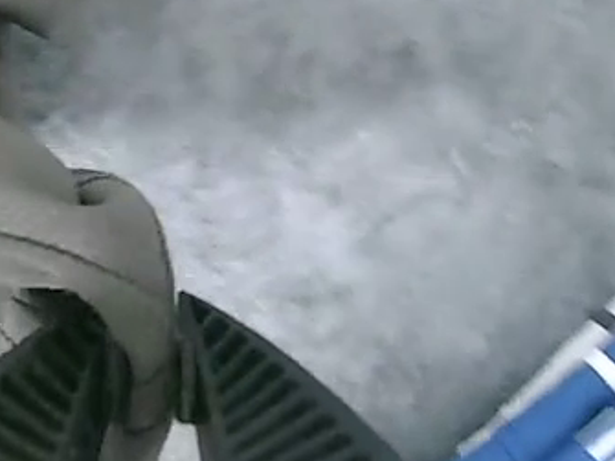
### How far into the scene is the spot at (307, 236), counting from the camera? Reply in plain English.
The spot at (307, 236) has a depth from the camera of 23.1 cm.

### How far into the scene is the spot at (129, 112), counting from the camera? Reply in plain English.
The spot at (129, 112) has a depth from the camera of 21.1 cm.

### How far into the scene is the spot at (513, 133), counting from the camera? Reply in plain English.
The spot at (513, 133) has a depth from the camera of 22.8 cm.

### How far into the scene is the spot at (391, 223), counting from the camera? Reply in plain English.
The spot at (391, 223) has a depth from the camera of 23.3 cm.

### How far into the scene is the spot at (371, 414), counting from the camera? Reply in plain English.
The spot at (371, 414) has a depth from the camera of 25.7 cm.

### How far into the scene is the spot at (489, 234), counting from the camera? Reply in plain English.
The spot at (489, 234) has a depth from the camera of 23.8 cm.

